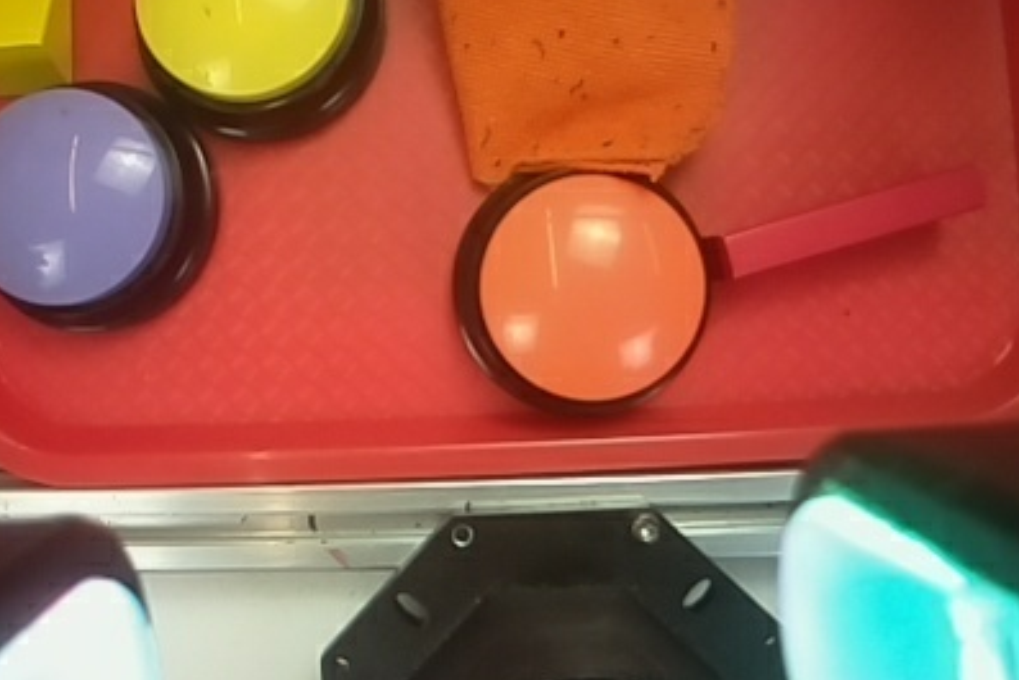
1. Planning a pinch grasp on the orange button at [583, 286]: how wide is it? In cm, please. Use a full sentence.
Edge to edge, the orange button at [583, 286] spans 8.2cm.
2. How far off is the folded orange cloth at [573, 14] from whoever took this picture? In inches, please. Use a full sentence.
The estimated depth of the folded orange cloth at [573, 14] from the camera is 10.6in.
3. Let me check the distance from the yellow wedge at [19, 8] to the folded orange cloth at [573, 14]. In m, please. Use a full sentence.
The distance from the yellow wedge at [19, 8] to the folded orange cloth at [573, 14] is 0.188m.
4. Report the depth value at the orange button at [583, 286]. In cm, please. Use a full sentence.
Along the camera's viewing axis, the orange button at [583, 286] is 26.4cm out.
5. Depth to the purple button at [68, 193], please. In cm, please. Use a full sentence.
The estimated depth of the purple button at [68, 193] from the camera is 26.3cm.
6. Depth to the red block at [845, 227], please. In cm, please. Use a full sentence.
The distance between the lens and the red block at [845, 227] is 27.5cm.
